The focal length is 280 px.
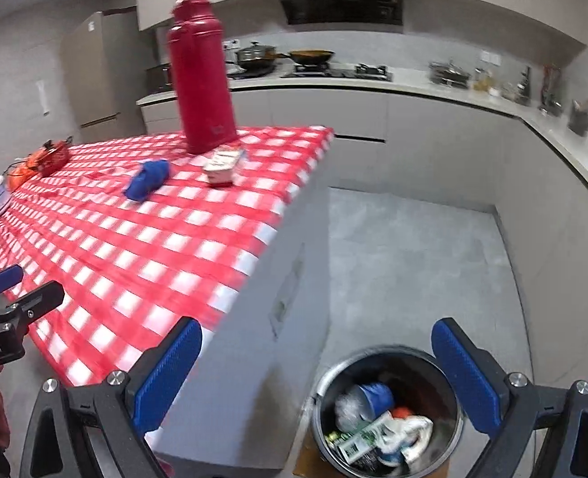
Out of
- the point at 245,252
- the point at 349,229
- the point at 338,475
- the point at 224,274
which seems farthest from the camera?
the point at 349,229

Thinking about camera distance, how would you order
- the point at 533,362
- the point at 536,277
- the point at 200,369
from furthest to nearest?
the point at 536,277 → the point at 533,362 → the point at 200,369

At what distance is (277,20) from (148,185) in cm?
206.2

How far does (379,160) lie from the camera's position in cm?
172.1

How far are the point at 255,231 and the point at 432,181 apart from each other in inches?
66.49

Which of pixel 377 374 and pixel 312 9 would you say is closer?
pixel 377 374

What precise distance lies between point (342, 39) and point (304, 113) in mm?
757

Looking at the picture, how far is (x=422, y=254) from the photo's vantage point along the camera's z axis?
1.437 meters

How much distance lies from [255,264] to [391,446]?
0.386 m

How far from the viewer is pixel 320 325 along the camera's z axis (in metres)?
0.941

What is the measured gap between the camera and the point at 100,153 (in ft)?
2.536

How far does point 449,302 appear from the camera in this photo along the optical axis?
1.178 meters

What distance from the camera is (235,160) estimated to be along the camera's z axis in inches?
18.21

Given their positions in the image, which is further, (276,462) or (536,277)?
(536,277)

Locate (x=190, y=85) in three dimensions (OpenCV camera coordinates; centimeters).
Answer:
(-22.0, -31.5, 47.6)

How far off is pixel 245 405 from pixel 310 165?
445mm

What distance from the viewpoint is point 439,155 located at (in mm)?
1528

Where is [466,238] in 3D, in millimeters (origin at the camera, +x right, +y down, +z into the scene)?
(1086, -6, 1492)

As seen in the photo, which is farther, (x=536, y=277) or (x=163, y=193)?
(x=536, y=277)

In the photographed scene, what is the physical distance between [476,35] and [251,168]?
206.9 cm

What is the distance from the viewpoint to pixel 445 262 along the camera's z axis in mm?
1371

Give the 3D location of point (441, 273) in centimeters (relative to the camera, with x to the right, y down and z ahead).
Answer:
(79.3, 18.8, 132.0)

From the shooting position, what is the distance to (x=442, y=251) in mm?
1438
